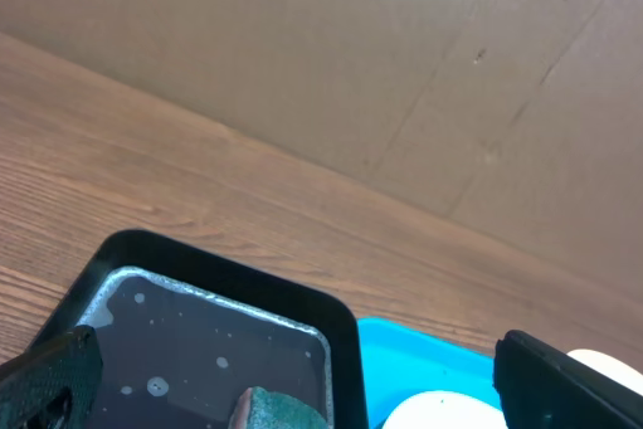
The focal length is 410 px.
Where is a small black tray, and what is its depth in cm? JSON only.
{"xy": [213, 328], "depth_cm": 28.9}
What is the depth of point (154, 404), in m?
0.229
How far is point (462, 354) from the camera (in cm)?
37.0
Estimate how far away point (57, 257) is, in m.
0.292
